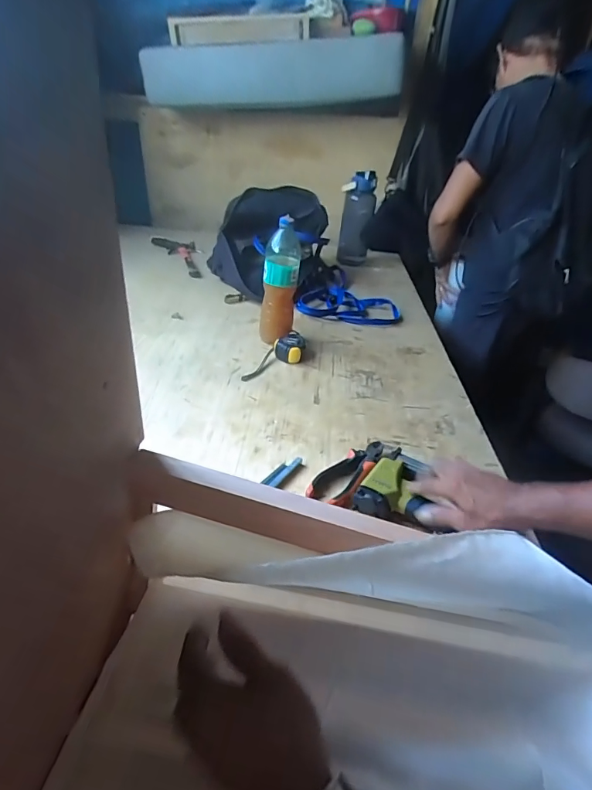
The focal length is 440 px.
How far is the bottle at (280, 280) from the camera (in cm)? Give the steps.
Opposite edges: (287, 214), (271, 345)
Actual size parallel to the image plane ≈ 30.0 cm
Size in pixels = √((287 - 271)² + (345 - 214)²) = 132 px
Depth = focal length · actual size / size in pixels = 440 · 30.0 / 132 = 100.0 cm
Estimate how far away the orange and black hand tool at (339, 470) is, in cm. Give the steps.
Opposite edges: (378, 441), (337, 506)
Actual size parallel to the image plane ≈ 12.0 cm
Size in pixels = √((378 - 337)² + (506 - 441)²) = 77 px
Depth = focal length · actual size / size in pixels = 440 · 12.0 / 77 = 68.6 cm
